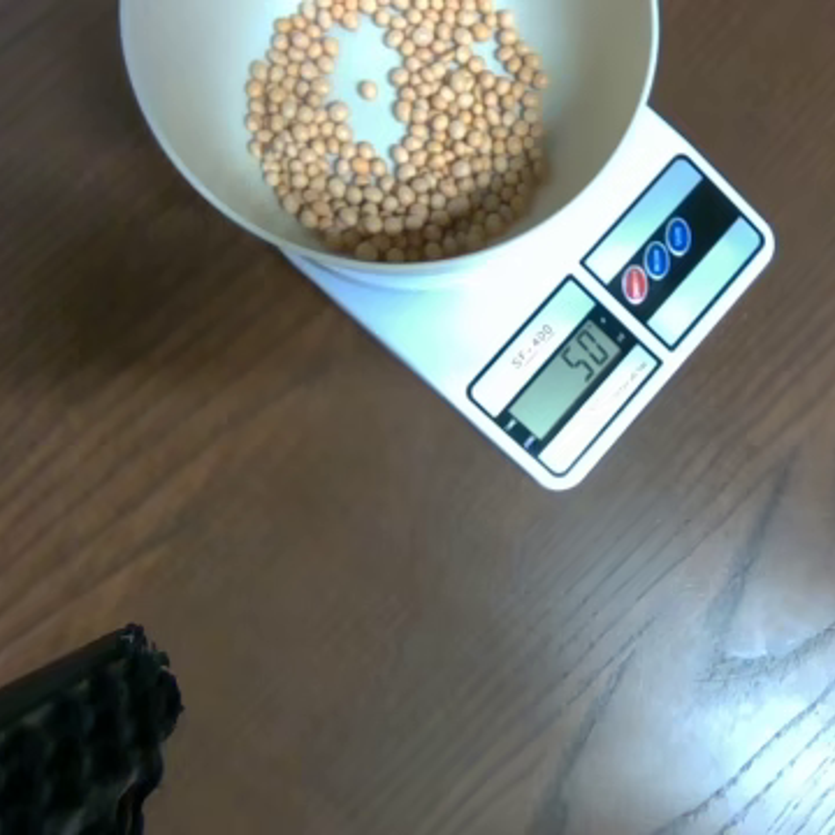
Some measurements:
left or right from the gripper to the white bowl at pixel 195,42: left
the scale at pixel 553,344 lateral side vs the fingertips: right
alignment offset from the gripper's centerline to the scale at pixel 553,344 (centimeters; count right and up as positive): (1.0, -3.8)
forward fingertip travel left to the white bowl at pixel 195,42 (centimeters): 21.3
